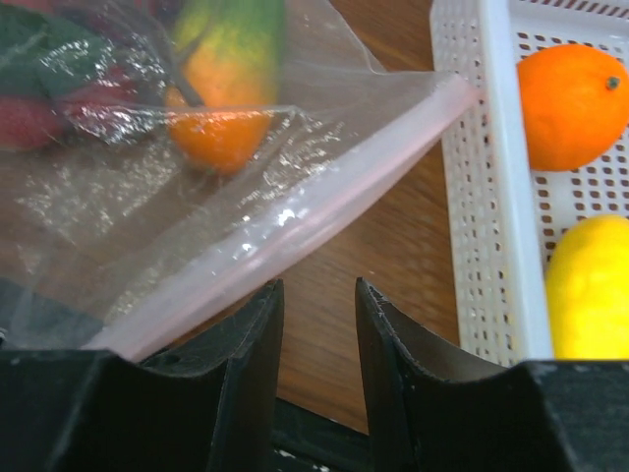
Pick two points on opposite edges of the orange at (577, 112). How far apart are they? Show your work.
True size ≈ 6.9 cm
Opposite edges: (569, 45), (584, 165)
Apparent size = √((584 − 569)² + (165 − 45)²) = 121 px
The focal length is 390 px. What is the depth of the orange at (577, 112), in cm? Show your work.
Depth = focal length × true size / apparent size = 390 × 6.9 / 121 = 22.2 cm
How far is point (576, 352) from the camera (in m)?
0.188
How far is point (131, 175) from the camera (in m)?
0.216
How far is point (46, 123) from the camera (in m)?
0.203
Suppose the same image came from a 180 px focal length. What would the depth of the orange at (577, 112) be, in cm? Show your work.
Depth = focal length × true size / apparent size = 180 × 6.9 / 121 = 10.3 cm
